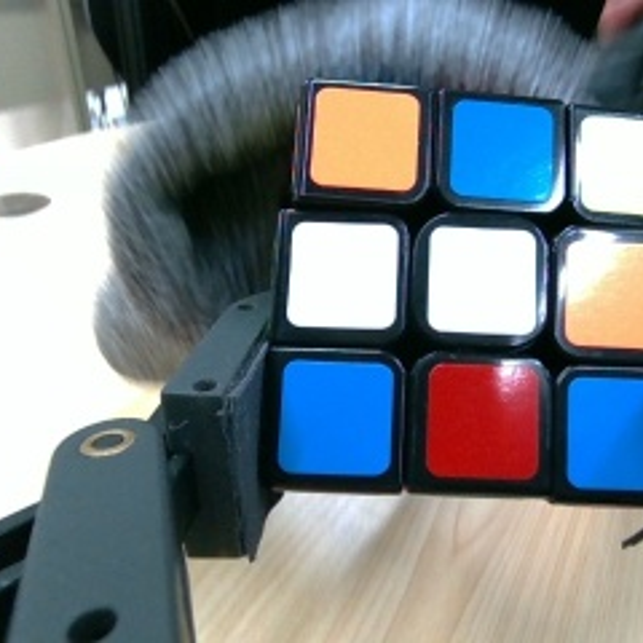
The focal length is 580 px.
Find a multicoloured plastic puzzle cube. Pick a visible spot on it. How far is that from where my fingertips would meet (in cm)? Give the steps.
Where the fingertips would meet: pixel (454, 354), depth ≈ 11.2 cm
Multicoloured plastic puzzle cube: pixel (475, 357), depth ≈ 8.5 cm
Ahead = object depth - fingertip depth = 8.5 - 11.2 = -2.7 cm
Right of the fingertips ≈ 0.0 cm
Down from the fingertips ≈ -0.1 cm
Straight-line distance = √(ahead² + right² + down²) = √((-2.7)² + 0.0² + (-0.1)²) = 2.7 cm
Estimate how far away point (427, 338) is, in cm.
8.6
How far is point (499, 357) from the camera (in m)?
0.085
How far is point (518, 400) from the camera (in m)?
0.084
